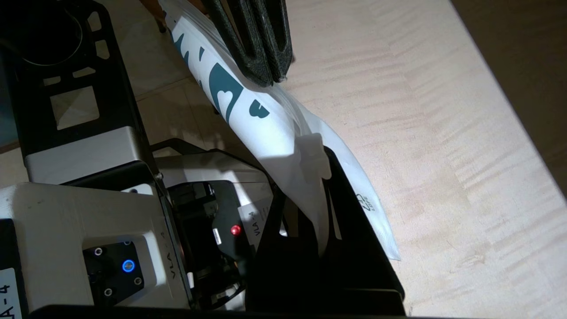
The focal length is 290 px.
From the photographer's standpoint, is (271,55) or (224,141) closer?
(271,55)

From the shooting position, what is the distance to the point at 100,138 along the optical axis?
1.263 ft

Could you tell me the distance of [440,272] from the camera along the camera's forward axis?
23.6 centimetres

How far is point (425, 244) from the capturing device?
240 millimetres

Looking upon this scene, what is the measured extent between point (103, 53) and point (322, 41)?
13.82 inches

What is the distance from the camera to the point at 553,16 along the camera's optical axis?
0.284 metres

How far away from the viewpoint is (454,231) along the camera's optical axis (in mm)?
243

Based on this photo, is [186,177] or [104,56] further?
[186,177]

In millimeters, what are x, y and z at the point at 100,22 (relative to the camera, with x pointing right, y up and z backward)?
(-288, 214, -443)

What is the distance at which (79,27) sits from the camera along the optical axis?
1.330 ft

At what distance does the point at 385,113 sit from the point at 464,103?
3.03 inches

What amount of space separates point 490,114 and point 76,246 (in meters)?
0.356

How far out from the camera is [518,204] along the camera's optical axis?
0.248 metres

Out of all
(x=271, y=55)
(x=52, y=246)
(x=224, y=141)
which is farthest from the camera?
(x=224, y=141)

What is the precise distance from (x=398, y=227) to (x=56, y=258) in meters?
0.246

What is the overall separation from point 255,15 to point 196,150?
74.4 centimetres

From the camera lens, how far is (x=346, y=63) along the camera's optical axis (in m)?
0.270

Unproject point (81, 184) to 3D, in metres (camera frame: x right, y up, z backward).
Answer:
(-0.272, -0.033, -0.378)

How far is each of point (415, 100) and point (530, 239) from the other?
0.154 metres

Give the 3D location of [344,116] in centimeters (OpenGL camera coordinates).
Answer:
(5.4, 3.9, -26.1)

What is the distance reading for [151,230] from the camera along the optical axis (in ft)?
1.107

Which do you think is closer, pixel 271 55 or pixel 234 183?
pixel 271 55

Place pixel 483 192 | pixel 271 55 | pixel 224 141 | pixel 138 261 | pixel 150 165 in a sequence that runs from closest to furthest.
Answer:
1. pixel 271 55
2. pixel 483 192
3. pixel 138 261
4. pixel 150 165
5. pixel 224 141
